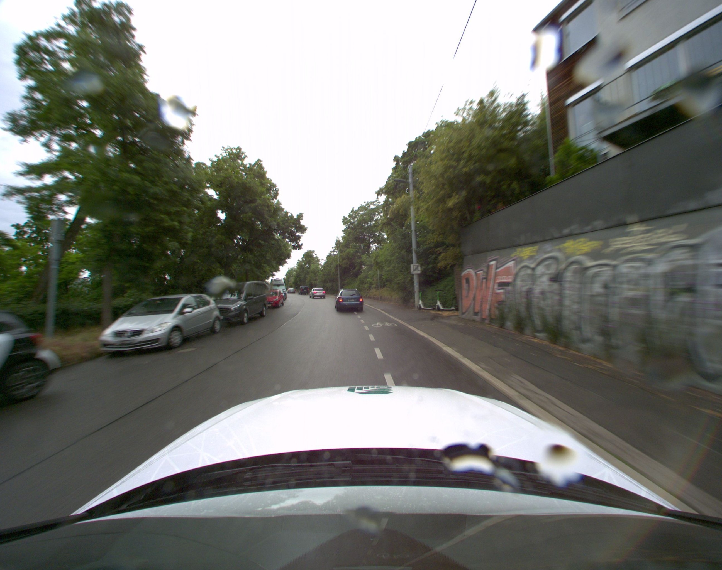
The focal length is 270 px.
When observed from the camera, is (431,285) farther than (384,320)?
Yes

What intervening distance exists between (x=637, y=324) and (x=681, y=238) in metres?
1.35

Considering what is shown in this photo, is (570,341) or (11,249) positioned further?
(11,249)

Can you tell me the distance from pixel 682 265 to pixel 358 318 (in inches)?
416

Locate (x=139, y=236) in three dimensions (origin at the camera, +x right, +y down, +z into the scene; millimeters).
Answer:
(-8751, -1798, 10451)

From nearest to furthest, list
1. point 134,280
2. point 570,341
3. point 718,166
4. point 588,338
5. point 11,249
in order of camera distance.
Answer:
point 718,166, point 588,338, point 570,341, point 134,280, point 11,249

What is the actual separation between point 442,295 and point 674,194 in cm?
1108

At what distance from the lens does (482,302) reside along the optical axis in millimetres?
9332

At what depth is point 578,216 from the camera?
5507mm

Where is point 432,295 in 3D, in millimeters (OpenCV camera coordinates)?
(3766, 702, 15414)

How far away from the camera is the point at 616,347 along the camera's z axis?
455 centimetres

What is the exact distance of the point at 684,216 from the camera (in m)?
3.72

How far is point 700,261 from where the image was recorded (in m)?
3.50

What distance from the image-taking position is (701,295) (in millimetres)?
3465

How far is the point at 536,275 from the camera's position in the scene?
22.2 ft

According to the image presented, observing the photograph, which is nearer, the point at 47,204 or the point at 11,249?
the point at 47,204

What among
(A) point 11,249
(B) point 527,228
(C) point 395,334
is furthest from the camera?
(A) point 11,249

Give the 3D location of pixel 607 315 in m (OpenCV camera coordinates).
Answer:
(4.24, 0.55, 4.75)

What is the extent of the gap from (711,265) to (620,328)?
1499 mm

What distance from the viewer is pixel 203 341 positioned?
28.6ft

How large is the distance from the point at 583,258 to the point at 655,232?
1.33 meters

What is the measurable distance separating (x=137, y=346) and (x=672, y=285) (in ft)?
36.5

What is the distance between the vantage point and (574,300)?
5555mm
